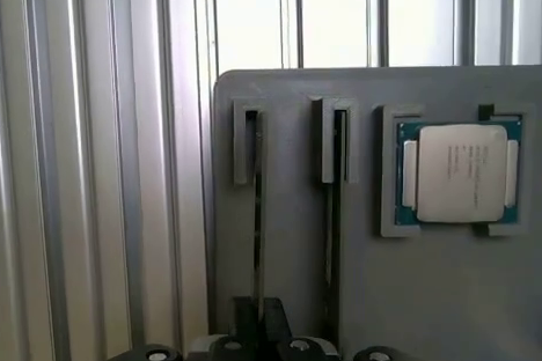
The processor chip at pixel (462, 157) is roughly 3.8 centimetres across.
